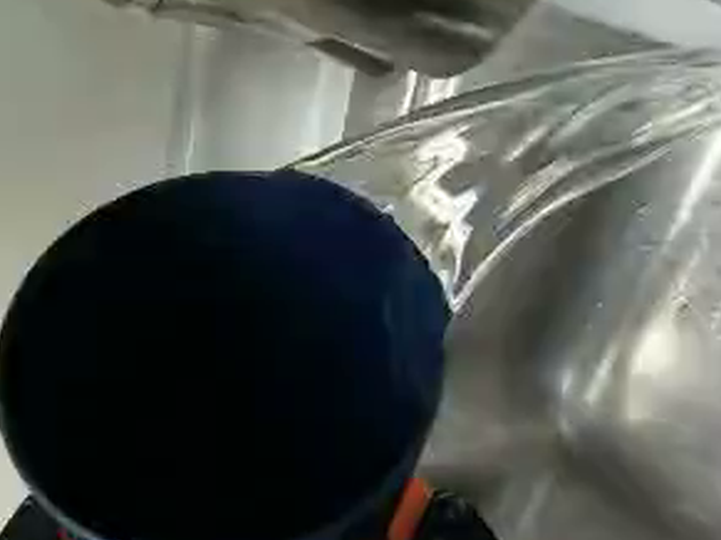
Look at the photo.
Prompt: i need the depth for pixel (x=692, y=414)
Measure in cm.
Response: 42.9

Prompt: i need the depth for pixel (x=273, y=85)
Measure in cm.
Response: 42.9

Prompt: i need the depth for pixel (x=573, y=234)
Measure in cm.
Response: 44.5

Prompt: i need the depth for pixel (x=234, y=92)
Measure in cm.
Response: 41.8

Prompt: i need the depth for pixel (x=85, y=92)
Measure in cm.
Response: 37.7

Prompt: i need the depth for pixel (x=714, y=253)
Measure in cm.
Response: 42.5

